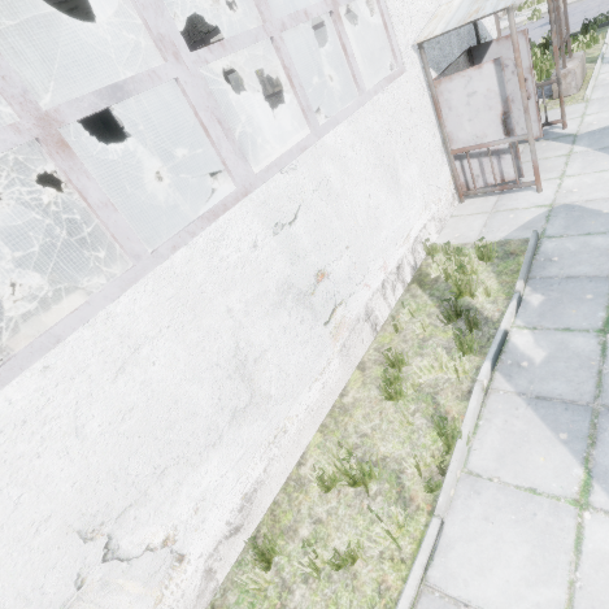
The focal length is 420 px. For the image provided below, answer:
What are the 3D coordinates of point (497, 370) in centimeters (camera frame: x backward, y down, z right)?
(-449, 74, 217)

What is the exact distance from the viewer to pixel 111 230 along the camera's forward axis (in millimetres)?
3316

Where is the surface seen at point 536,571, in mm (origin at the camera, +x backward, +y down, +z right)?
(-2944, 1950, 1703)

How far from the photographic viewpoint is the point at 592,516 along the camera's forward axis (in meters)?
3.05

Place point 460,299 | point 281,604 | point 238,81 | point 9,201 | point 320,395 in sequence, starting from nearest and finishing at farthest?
1. point 281,604
2. point 320,395
3. point 460,299
4. point 9,201
5. point 238,81

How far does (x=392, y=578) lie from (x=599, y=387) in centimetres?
258

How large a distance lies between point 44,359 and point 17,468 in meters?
0.71

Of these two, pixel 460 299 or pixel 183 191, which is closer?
pixel 460 299

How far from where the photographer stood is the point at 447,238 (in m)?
7.19

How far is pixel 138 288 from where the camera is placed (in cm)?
345

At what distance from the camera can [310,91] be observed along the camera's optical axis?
43.7 ft

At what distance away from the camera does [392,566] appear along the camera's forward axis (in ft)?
11.4

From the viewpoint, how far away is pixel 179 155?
14.4 meters

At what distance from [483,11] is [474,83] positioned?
3.94 ft

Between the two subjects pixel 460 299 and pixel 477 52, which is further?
pixel 477 52

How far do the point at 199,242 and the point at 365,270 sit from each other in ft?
8.60

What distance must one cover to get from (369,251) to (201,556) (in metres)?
4.01

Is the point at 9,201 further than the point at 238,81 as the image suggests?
No

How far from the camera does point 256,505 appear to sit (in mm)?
4399

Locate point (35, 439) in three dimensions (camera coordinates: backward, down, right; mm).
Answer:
(-2980, 896, -1777)

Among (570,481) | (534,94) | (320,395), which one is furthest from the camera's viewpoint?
(534,94)

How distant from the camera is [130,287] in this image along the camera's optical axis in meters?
3.43

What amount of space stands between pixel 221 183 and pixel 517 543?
1326 cm
